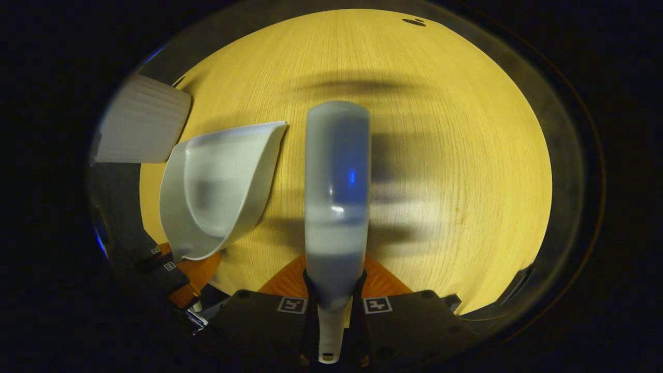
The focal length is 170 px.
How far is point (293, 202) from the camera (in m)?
0.147
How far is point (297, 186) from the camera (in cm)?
14.5
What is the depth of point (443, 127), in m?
0.111
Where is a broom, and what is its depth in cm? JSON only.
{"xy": [336, 197], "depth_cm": 8.4}
